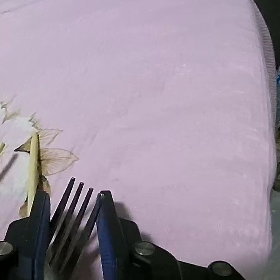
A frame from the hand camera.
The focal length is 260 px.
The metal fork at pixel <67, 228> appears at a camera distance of 12.1 cm.
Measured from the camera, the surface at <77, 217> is 12.6 cm away.
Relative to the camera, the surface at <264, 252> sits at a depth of 11.1 cm.
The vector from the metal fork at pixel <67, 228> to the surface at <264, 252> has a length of 10.1 cm.
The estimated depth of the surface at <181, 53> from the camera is 20.1 cm.
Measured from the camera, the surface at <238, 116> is 15.9 cm away.
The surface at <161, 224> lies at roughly 12.4 cm from the camera.
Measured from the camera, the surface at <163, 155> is 14.8 cm away.
